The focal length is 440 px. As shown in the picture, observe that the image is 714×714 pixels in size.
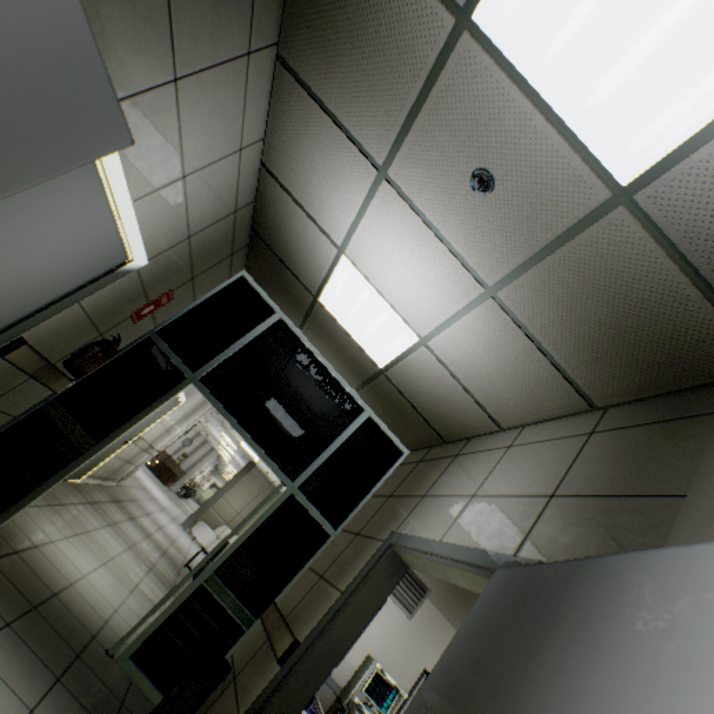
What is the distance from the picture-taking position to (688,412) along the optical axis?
2.00 m

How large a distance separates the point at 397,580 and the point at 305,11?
3.74 m

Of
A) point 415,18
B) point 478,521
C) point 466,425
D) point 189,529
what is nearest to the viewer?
point 415,18

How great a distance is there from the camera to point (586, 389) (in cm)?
262

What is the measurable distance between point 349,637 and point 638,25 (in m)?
3.70

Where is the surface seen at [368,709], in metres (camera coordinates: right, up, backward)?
(0.17, -4.26, -5.54)

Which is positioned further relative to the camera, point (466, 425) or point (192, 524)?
point (192, 524)

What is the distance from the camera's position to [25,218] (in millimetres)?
2463

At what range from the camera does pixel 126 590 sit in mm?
5858

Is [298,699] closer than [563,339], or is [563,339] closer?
[563,339]

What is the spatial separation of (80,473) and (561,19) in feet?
29.3

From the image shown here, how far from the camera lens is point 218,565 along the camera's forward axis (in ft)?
14.8

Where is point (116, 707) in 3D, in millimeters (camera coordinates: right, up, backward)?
(-1769, -2604, -3548)

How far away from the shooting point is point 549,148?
1852 mm

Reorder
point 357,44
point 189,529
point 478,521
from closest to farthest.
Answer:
point 357,44 < point 478,521 < point 189,529

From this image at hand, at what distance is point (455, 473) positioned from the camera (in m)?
3.68

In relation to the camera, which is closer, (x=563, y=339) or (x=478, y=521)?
(x=563, y=339)

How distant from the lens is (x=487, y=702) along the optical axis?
4.15ft

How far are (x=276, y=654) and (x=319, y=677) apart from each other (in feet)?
1.51

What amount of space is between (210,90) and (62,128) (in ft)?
4.15

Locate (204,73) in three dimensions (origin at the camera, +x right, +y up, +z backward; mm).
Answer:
(-840, 1588, -2471)

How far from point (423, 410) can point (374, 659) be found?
364 cm

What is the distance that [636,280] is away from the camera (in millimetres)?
1947
